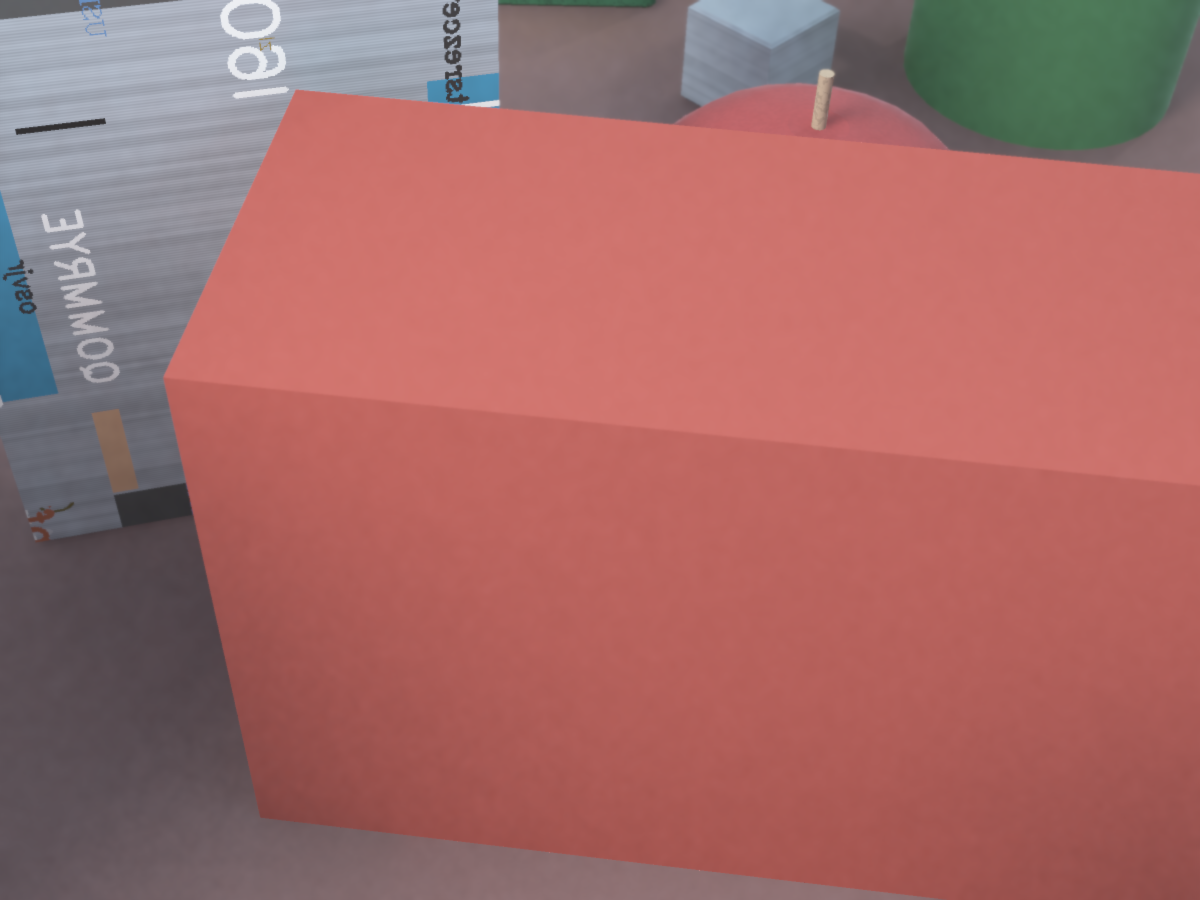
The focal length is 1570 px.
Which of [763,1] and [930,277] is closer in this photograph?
[930,277]

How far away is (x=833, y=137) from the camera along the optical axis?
263mm

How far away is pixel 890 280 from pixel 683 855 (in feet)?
0.315

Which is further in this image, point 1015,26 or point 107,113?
point 1015,26

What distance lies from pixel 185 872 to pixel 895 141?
0.539 ft

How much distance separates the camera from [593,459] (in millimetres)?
180

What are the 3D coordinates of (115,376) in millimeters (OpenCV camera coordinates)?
(-80, -12, 261)

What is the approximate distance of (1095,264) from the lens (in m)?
0.200

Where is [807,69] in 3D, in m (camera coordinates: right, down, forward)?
(0.050, -0.092, 0.379)

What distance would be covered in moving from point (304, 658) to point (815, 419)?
81 mm

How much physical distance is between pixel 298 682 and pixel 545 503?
0.177 feet

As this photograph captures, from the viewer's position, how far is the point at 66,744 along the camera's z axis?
0.831 ft

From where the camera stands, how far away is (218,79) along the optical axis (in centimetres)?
22.8

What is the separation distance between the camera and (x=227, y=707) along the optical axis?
0.851 ft

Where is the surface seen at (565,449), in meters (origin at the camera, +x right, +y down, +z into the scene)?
(-0.004, 0.000, 0.180)

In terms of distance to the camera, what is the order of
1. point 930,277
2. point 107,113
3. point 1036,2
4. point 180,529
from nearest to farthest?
1. point 930,277
2. point 107,113
3. point 180,529
4. point 1036,2

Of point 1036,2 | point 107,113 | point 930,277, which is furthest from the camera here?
point 1036,2

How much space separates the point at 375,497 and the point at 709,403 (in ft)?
0.139

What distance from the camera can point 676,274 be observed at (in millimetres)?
195

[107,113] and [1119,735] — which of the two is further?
[107,113]

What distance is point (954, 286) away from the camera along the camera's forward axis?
196 mm

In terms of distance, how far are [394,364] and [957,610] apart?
0.074 metres

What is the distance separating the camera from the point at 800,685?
206 millimetres
